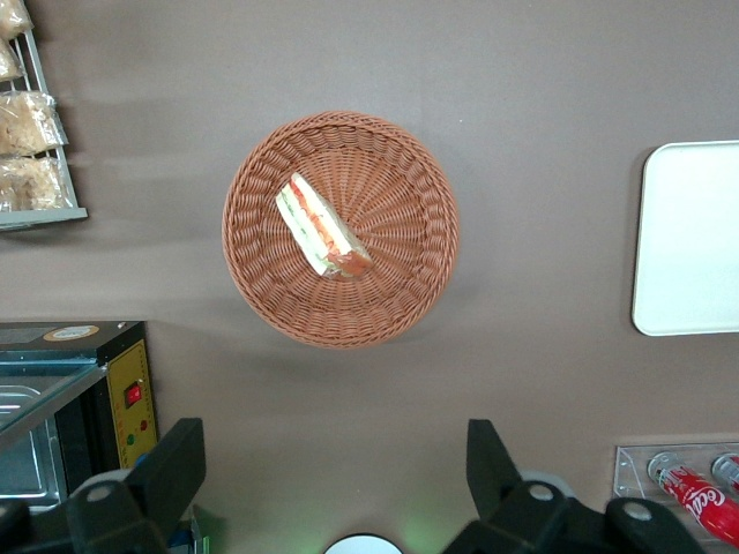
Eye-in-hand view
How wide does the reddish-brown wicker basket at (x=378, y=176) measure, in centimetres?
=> 28.9
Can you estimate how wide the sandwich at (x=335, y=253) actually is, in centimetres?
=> 5.6
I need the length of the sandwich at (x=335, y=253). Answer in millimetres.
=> 146
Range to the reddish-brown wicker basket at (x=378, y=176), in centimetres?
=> 57.9
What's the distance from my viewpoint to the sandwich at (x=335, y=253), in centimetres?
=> 48.8
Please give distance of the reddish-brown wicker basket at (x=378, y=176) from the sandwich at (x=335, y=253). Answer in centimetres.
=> 14.8
